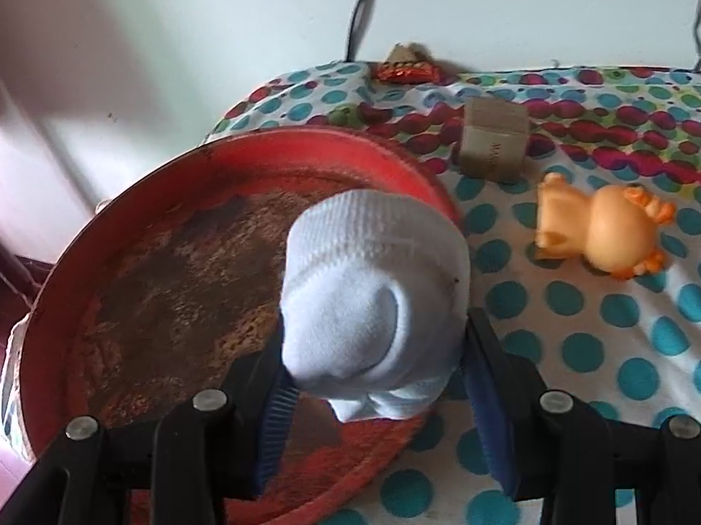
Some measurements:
If this photo were mirrored horizontally, which would appear on the right, the orange toy or the red wrapper?
The red wrapper.
If this photo were flipped upside down, would the red wrapper appear above the rolled white sock seen at (376, 291)?
No.
Which side of the orange toy, right or left from the camera's view, is nearer to the red wrapper for a hand to reach in?
Left.
If the rule is 'grab the rolled white sock seen at (376, 291) unless it is farther from the camera than the orange toy', should the rolled white sock seen at (376, 291) be grabbed?
Yes.
